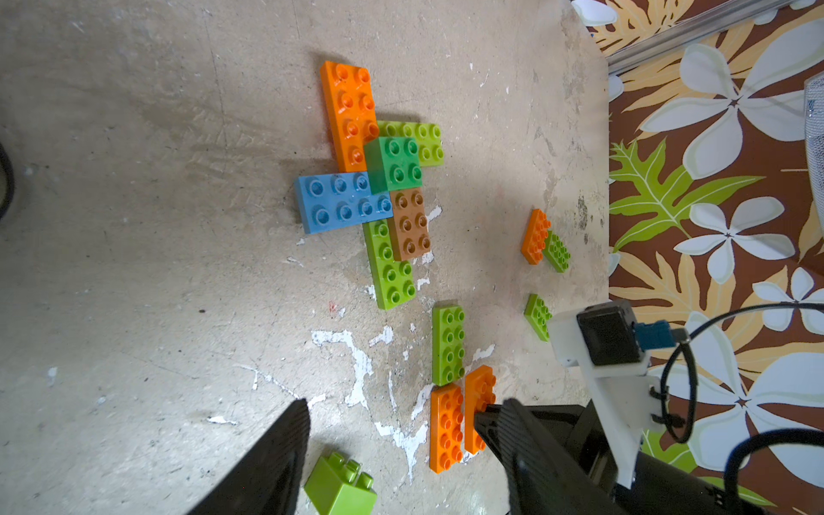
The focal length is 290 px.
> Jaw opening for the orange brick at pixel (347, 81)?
Roughly 0.032 m.
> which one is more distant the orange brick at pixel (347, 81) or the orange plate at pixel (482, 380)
The orange plate.
